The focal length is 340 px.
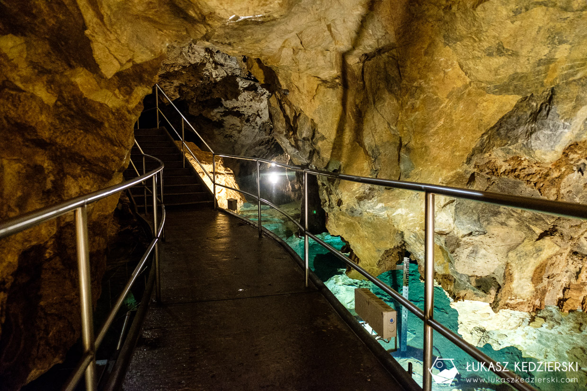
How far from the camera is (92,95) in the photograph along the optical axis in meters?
3.87

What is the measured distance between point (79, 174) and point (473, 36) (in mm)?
5168

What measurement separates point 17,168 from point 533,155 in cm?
670

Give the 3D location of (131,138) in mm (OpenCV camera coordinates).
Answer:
(-2076, -728, 4414)

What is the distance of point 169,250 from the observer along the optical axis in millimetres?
3793

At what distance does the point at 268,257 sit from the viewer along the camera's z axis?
3.54 m

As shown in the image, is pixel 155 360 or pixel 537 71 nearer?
pixel 155 360

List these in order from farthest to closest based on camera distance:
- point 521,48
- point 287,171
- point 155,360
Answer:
point 287,171 > point 521,48 > point 155,360

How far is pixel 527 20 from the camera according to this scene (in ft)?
13.7

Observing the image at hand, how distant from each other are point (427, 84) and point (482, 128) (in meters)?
1.19

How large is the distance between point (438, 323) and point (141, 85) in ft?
14.4

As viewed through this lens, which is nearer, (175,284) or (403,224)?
(175,284)

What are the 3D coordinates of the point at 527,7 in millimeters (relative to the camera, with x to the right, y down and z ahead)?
(2733, -2199, 4023)

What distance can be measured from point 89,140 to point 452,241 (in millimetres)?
6418

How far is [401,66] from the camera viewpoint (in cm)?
548

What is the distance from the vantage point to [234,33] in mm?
4770

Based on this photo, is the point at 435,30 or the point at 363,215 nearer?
the point at 435,30

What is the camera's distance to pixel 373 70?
19.3 feet

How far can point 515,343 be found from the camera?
23.2 ft

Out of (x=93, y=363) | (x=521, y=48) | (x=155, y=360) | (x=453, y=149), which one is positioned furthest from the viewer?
(x=453, y=149)

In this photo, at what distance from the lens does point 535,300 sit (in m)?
6.71

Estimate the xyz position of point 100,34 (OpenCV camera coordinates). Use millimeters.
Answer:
(-2020, -1681, 3600)

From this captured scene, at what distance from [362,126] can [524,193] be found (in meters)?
3.00
